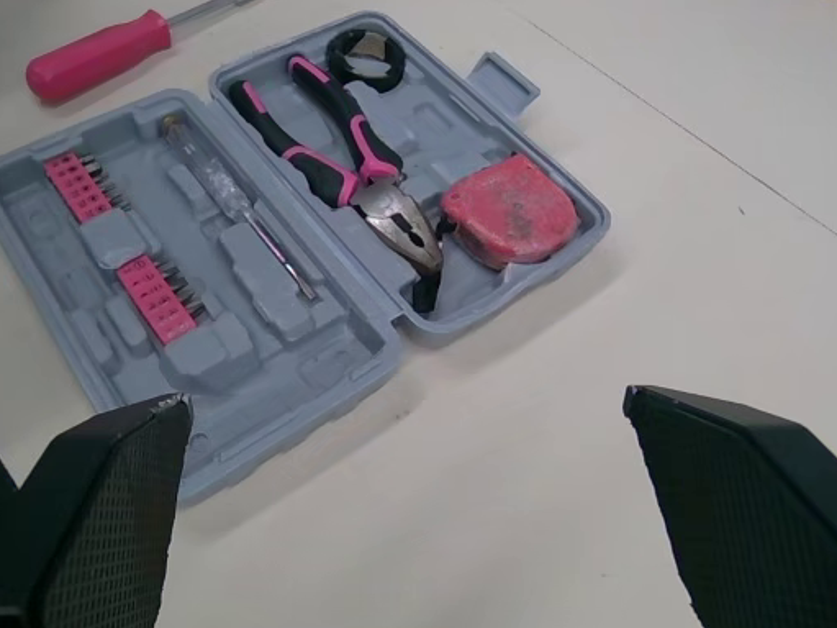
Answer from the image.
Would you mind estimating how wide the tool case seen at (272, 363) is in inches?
For the tool case seen at (272, 363), the width is 10.8 inches.

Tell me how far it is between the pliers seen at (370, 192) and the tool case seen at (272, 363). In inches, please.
In the real scene, the pliers seen at (370, 192) and the tool case seen at (272, 363) are separated by 4.1 inches, point to point.

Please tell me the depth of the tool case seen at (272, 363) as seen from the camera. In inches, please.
The estimated depth of the tool case seen at (272, 363) from the camera is 11.2 inches.

